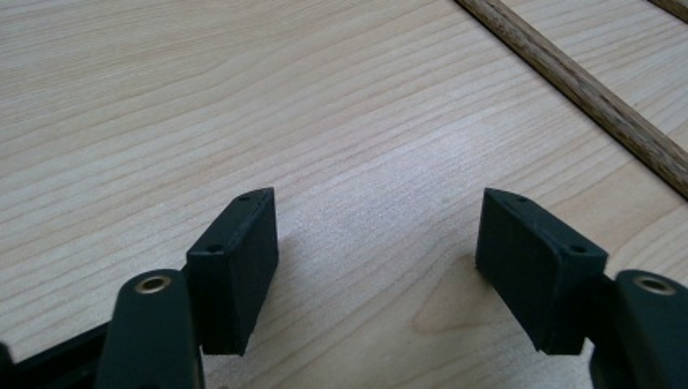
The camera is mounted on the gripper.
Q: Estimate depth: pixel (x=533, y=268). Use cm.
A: about 7.3 centimetres
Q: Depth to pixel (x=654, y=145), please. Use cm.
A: about 12.8 centimetres
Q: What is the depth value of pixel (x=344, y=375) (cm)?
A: about 9.3 centimetres
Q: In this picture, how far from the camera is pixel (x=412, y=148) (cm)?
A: about 13.0 centimetres
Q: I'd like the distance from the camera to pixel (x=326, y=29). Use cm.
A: about 16.4 centimetres
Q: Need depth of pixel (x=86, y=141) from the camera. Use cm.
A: about 13.1 centimetres
